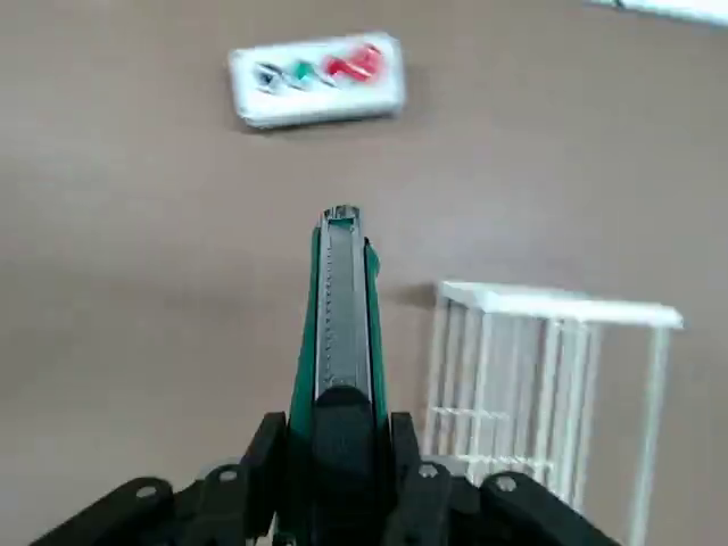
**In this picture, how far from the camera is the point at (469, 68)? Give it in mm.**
530 mm

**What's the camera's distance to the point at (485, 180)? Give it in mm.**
536 mm

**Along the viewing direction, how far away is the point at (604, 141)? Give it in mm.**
540 mm

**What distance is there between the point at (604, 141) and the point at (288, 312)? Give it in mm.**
441 mm

